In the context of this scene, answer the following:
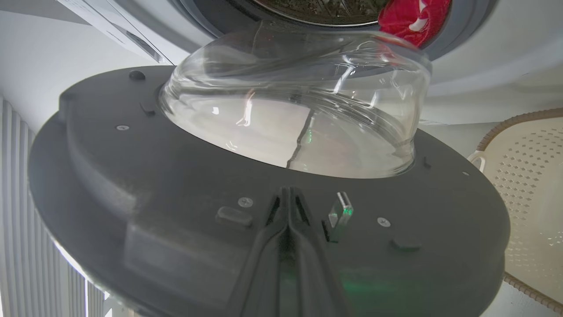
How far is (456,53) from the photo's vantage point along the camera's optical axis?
0.244 metres

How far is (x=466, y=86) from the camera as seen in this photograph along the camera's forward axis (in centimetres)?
30.7

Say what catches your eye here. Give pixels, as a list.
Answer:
- washing machine door [132,185]
- clear glass porthole [299,119]

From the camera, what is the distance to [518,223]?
29.3 cm

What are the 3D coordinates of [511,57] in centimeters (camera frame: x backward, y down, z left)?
(-21.9, -12.9, -25.2)

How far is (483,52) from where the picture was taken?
0.742 ft

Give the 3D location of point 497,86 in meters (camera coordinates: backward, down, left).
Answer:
(-0.282, -0.123, -0.298)

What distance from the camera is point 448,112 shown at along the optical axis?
42.0cm

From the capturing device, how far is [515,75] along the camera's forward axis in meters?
0.244

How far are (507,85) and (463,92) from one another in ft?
0.196

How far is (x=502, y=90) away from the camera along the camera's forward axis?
284mm

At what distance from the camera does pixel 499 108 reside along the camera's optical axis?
1.092ft
